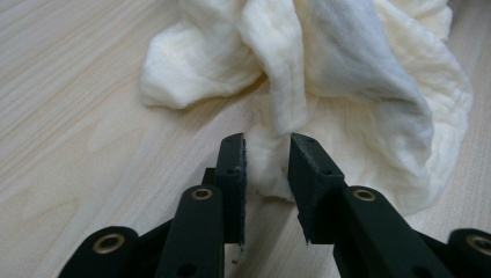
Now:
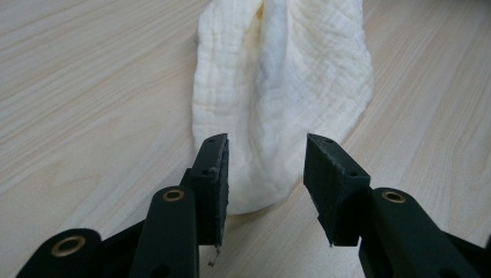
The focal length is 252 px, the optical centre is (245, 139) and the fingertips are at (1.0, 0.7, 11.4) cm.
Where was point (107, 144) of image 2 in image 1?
[82, 159]
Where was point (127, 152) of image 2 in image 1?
[108, 165]
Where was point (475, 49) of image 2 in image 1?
out of view
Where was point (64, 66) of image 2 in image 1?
[21, 72]
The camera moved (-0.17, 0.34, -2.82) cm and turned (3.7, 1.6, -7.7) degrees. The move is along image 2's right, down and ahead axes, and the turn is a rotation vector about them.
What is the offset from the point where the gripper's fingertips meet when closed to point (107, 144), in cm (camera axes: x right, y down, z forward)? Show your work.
In image 1: (82, 159)
Lens distortion: small
With the camera's turn undone = (82, 159) rotated by (-3.7, -1.6, 7.7) degrees = (69, 153)
Shift in x = 69 - 107 = -38 px
Pixels from centre = 69 - 245 = -176 px
Depth = (focal length * move right - pixels from centre * move ahead) / shift = (252 * (-0.17) - (-176) * (-2.82)) / (-38) = (-42.84 - 496.32) / (-38) = -539.16 / (-38) = 14.2 cm
Right of the camera = (x - centre x) * depth / focal length = (107 - 245) * 14.2 / 252 = -7.8 cm
Down from the camera = (y - centre y) * depth / focal length = (144 - 139) * 14.2 / 252 = 0.3 cm
From the fingertips = (right, down, depth) - fingertips = (-7.8, 0.3, 14.2) - (1.0, 0.7, 11.4) = (-8.8, -0.4, 2.8) cm
Is that point where the fingertips would close? no
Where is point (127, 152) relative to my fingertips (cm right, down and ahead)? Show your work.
In image 1: (108, 165)
Lens distortion: small
With the camera's turn undone = (108, 165) rotated by (-3.7, -1.6, 7.7) degrees = (94, 163)
Shift in x = 94 - 127 = -33 px
Pixels from centre = 94 - 245 = -151 px
Depth = (focal length * move right - pixels from centre * move ahead) / shift = (252 * (-0.17) - (-151) * (-2.82)) / (-33) = (-42.84 - 425.82) / (-33) = -468.66 / (-33) = 14.2 cm
Right of the camera = (x - centre x) * depth / focal length = (127 - 245) * 14.2 / 252 = -6.6 cm
Down from the camera = (y - centre y) * depth / focal length = (152 - 139) * 14.2 / 252 = 0.7 cm
From the fingertips = (right, down, depth) - fingertips = (-6.6, 0.7, 14.2) - (1.0, 0.7, 11.4) = (-7.6, 0.0, 2.8) cm
Is that point where the fingertips would close? no
